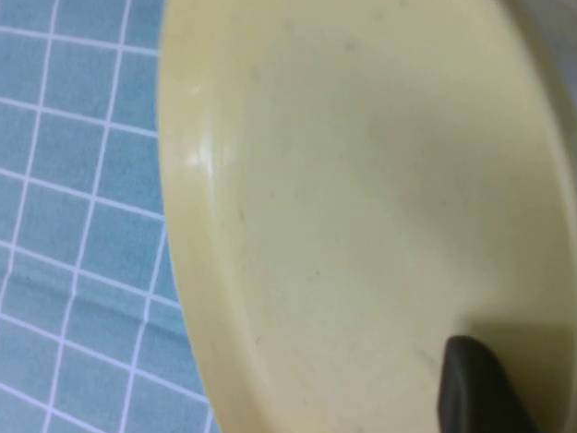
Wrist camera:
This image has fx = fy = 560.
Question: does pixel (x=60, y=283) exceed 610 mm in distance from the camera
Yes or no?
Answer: no

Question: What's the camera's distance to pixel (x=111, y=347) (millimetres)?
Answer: 288 mm

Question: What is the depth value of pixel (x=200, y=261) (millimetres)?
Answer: 228 mm

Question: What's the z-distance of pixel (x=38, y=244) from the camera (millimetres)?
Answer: 303 mm

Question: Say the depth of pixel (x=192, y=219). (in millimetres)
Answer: 227 mm

